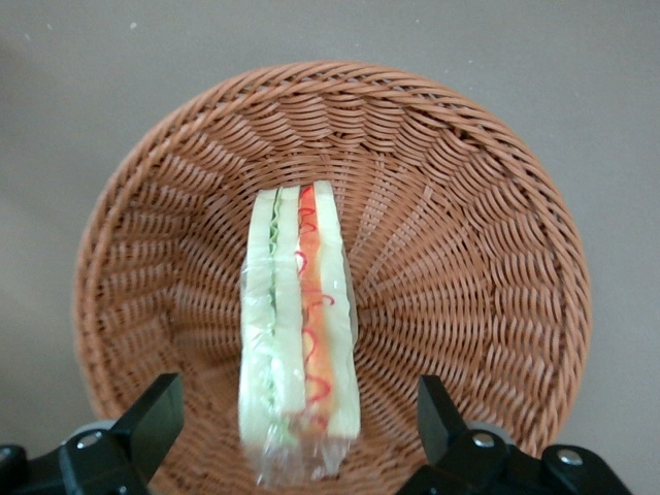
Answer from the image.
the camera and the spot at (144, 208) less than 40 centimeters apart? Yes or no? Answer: yes
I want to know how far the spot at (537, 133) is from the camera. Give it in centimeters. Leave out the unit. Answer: 26.0
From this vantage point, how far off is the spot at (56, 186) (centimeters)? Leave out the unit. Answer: 27.8
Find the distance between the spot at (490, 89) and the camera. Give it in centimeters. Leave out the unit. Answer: 25.8
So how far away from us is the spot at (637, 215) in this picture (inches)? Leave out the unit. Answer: 10.4
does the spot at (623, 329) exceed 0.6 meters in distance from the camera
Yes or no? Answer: no
